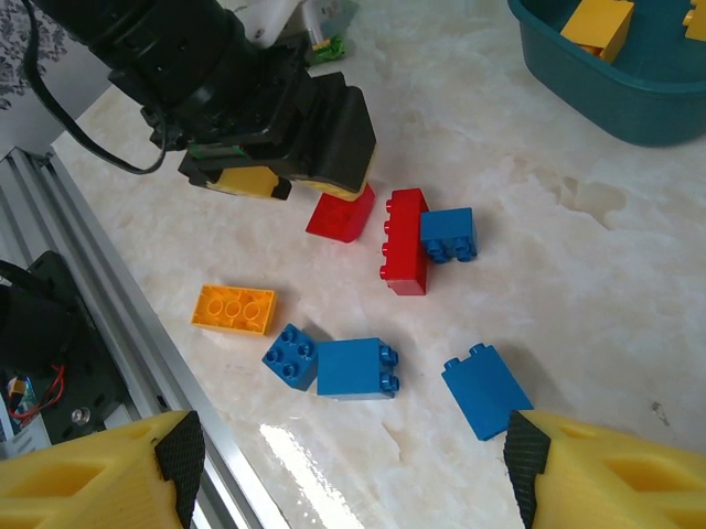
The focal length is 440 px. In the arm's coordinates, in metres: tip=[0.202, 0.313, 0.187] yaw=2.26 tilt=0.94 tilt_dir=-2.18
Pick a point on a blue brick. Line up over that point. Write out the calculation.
Blue brick: at (487, 391)
Where the gripper would land: (465, 456)
Gap right in the picture ≈ 0.018 m
Gap up in the picture ≈ 0.030 m
Picture right, in the arm's axes = (cos(yaw), sin(yaw)) = (cos(2.26), sin(2.26)) = (-0.636, 0.772)
Picture up, in the arm's axes = (-sin(yaw), cos(yaw)) = (-0.772, -0.636)
Move = gap right · picture right + gap up · picture up = 0.018 · (-0.636, 0.772) + 0.030 · (-0.772, -0.636) = (-0.035, -0.005) m
New position = tip + move = (0.202, 0.313) + (-0.035, -0.005) = (0.167, 0.308) m
Distance to move = √((-0.035)² + (-0.005)²) = 0.035 m
Already lined up (within 0.02 m)? 0.035 ≥ 0.02, so no
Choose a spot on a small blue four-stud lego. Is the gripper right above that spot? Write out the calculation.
Small blue four-stud lego: at (356, 368)
Where the gripper would land: (465, 456)
Gap right in the picture ≈ -0.052 m
Gap up in the picture ≈ 0.048 m
Picture right, in the arm's axes = (cos(yaw), sin(yaw)) = (cos(2.26), sin(2.26)) = (-0.636, 0.772)
Picture up, in the arm's axes = (-sin(yaw), cos(yaw)) = (-0.772, -0.636)
Move = gap right · picture right + gap up · picture up = -0.052 · (-0.636, 0.772) + 0.048 · (-0.772, -0.636) = (-0.004, -0.071) m
New position = tip + move = (0.202, 0.313) + (-0.004, -0.071) = (0.198, 0.242) m
Distance to move = √((-0.004)² + (-0.071)²) = 0.071 m
Lined up (within 0.02 m)? 0.071 ≥ 0.02, so no
